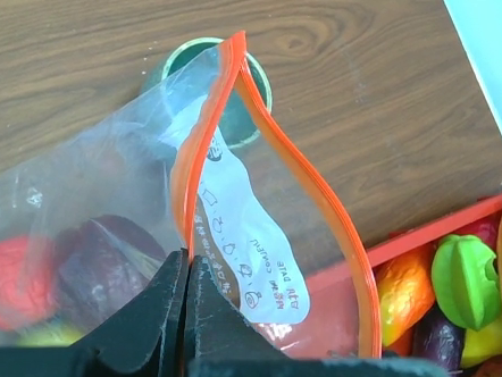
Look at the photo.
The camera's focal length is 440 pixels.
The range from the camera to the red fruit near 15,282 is 29.2 centimetres.
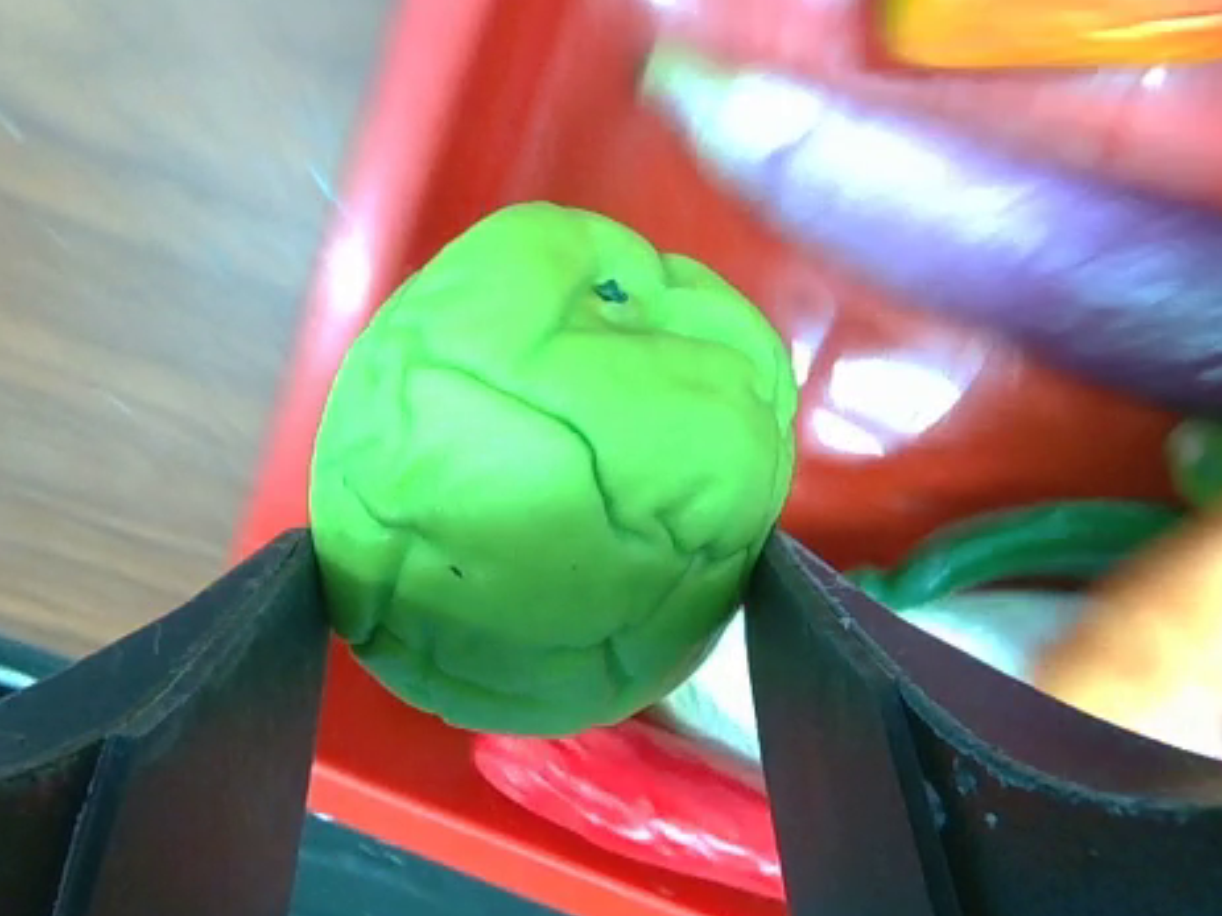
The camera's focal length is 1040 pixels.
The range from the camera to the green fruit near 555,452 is 11.7 centimetres.
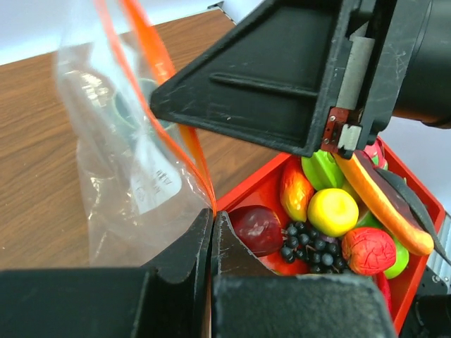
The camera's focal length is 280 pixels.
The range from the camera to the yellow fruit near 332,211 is 40.3 centimetres.
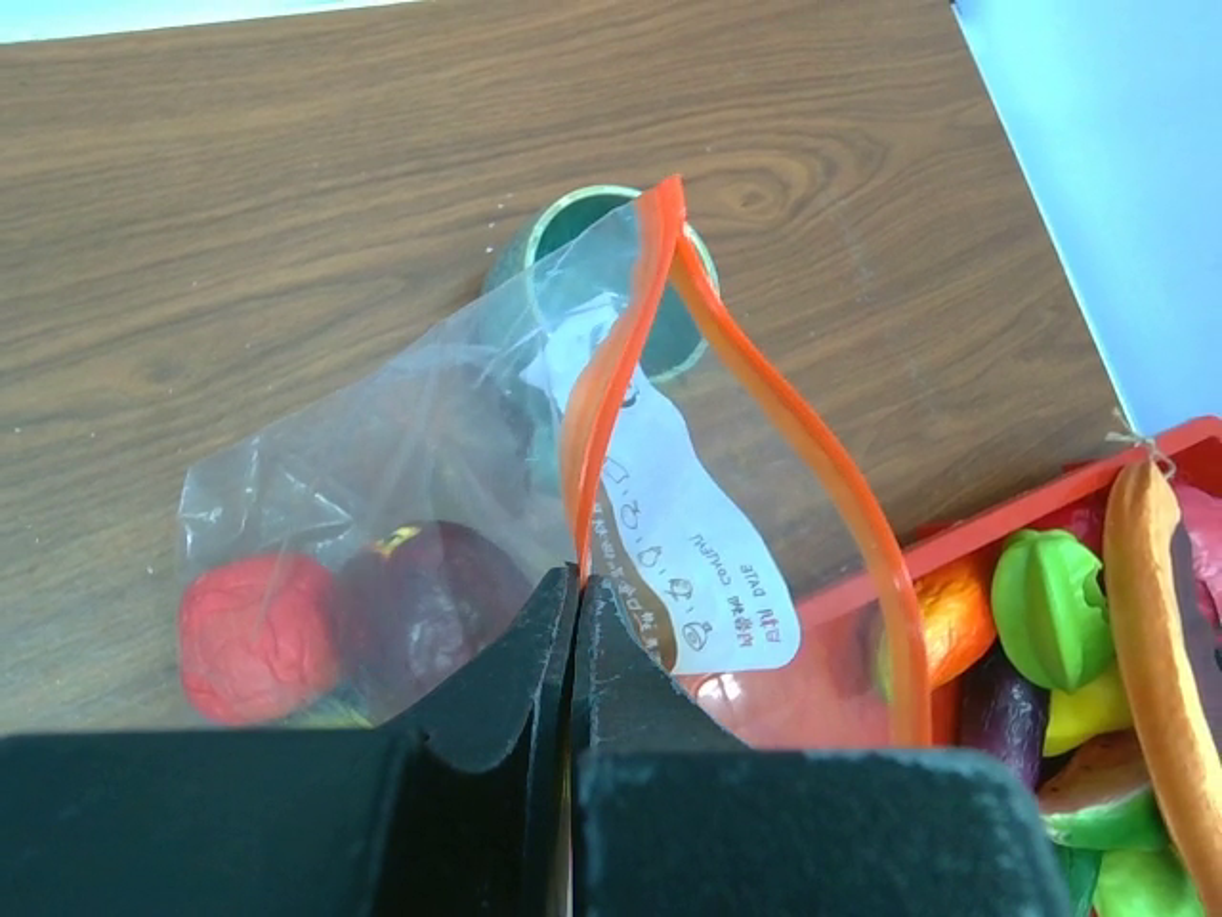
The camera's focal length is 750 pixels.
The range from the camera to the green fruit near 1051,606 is 38.0 centimetres.
